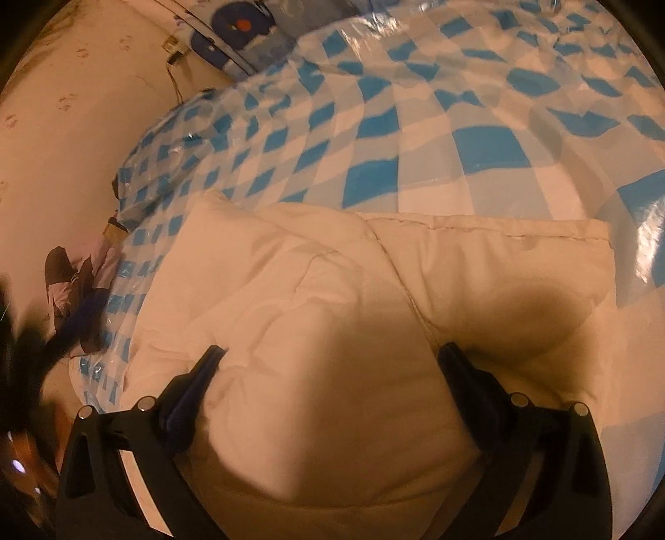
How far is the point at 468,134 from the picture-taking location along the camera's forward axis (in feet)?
0.66

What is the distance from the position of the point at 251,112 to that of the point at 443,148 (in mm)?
580

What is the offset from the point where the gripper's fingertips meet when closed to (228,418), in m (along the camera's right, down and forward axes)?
(-0.038, 0.013, -0.054)

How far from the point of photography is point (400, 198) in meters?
0.22

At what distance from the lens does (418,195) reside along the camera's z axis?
0.21 m

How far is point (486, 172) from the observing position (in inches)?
6.90

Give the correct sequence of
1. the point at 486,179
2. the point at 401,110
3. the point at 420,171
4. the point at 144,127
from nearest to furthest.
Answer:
the point at 486,179 < the point at 420,171 < the point at 401,110 < the point at 144,127

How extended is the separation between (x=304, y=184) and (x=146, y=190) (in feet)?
2.23

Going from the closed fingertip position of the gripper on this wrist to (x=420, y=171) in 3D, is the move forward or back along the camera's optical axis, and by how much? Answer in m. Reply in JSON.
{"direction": "forward", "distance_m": 0.089}

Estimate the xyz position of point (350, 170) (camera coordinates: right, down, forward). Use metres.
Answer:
(0.020, -0.125, 0.281)

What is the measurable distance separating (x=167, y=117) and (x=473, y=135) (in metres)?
0.93

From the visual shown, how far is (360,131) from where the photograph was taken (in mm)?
315

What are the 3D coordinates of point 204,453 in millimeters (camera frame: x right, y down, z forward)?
(-45, 62, 66)

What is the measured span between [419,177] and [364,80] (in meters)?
0.30

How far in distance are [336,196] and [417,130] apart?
0.12 meters

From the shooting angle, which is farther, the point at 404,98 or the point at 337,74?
the point at 337,74

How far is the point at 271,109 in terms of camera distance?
1.697 ft

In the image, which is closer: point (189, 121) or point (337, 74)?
point (337, 74)

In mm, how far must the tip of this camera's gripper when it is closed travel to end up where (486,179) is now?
178

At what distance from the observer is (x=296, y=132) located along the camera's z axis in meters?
0.43

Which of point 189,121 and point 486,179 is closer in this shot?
point 486,179

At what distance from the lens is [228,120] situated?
1.978 ft

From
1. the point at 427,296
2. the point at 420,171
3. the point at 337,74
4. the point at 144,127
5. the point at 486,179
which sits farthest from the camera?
the point at 144,127

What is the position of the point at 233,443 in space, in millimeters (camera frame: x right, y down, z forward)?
(-33, 55, 69)

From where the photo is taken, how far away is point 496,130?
18.4 centimetres

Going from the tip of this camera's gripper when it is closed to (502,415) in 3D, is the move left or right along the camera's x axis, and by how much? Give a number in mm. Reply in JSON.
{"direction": "right", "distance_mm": 51}

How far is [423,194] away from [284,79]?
1.787ft
